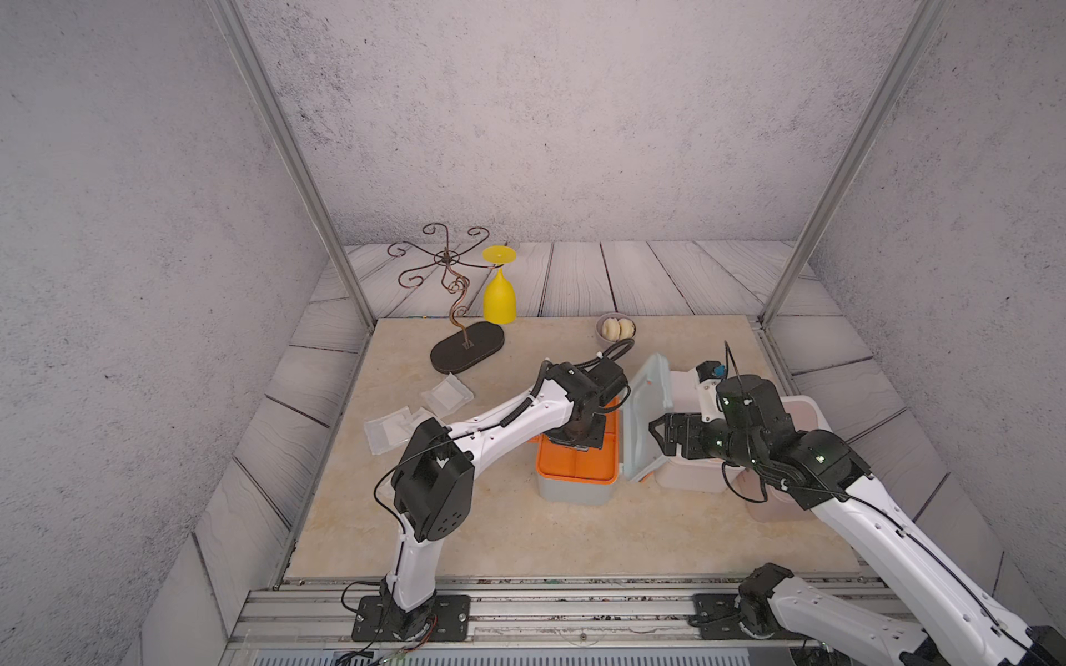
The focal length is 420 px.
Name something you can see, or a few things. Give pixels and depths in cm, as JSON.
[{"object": "yellow plastic wine glass", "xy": [499, 294], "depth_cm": 96.5}, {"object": "brown wire glass rack", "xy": [453, 349], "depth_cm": 115.0}, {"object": "aluminium base rail", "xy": [555, 613], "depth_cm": 76.2}]
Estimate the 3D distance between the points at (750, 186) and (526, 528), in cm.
90.6
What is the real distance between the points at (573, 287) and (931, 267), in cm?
75.1
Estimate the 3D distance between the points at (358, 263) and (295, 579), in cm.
74.5
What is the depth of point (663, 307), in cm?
125.0
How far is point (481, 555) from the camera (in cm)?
82.6
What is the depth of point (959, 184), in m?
0.69
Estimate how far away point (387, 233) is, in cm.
105.4
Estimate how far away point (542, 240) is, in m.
1.08
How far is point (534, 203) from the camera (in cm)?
100.1
